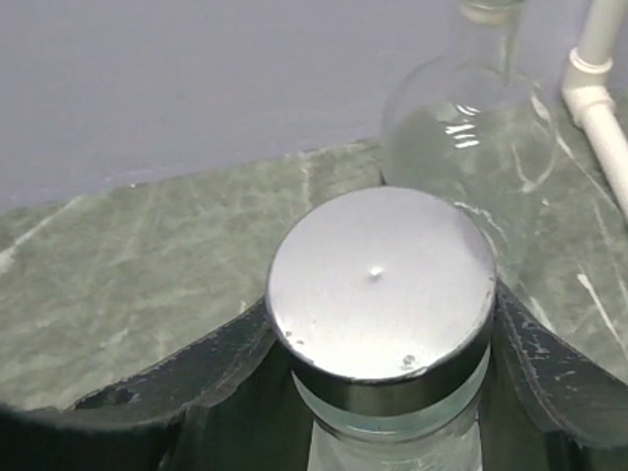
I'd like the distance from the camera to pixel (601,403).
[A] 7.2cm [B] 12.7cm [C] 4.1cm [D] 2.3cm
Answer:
[A] 7.2cm
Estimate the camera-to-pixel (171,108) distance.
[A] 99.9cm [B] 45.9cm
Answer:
[B] 45.9cm
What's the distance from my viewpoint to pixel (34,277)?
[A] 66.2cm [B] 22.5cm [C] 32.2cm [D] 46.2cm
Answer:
[D] 46.2cm
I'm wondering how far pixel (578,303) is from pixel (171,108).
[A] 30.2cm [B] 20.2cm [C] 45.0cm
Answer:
[A] 30.2cm
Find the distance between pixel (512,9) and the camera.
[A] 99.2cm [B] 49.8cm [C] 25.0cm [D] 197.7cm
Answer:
[C] 25.0cm
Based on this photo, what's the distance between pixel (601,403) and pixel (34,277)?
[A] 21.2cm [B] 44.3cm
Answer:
[B] 44.3cm
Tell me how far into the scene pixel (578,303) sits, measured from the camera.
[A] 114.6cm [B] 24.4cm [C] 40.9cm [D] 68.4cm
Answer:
[C] 40.9cm
